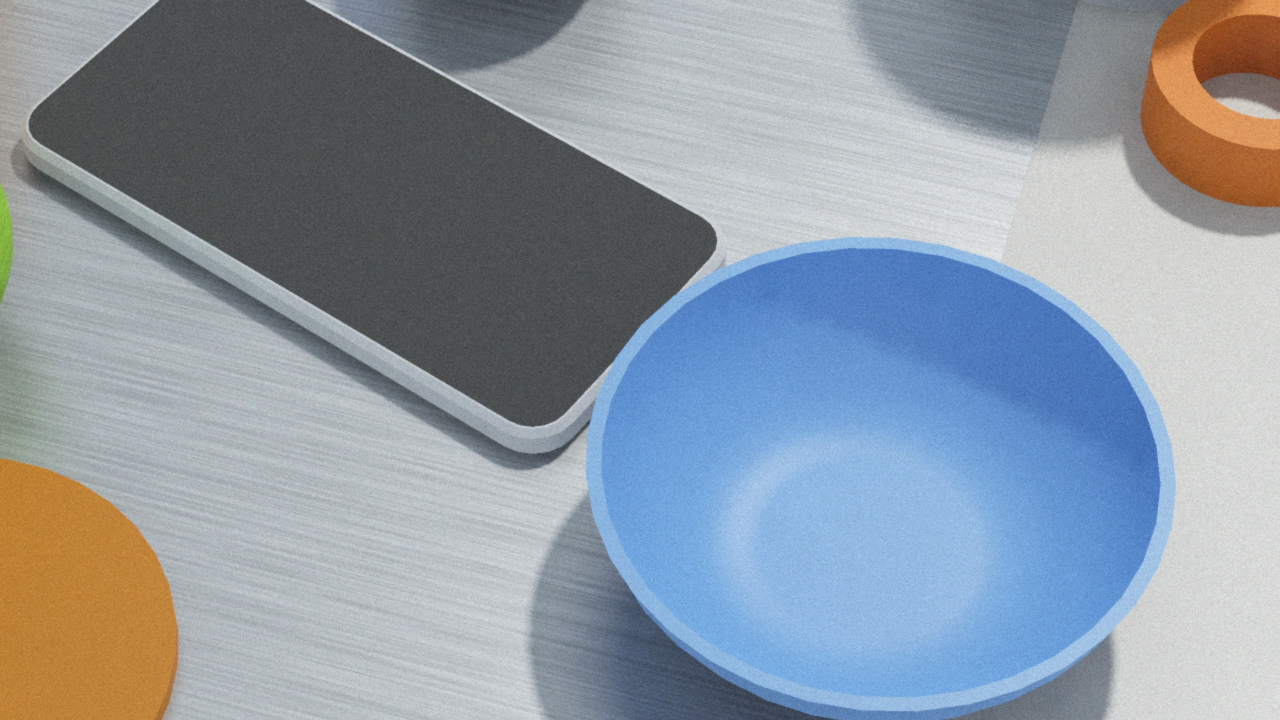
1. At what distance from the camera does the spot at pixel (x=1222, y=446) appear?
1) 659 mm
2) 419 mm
1
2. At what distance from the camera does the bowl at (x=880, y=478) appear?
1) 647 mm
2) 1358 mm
1
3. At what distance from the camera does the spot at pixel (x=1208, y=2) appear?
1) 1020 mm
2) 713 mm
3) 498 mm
2
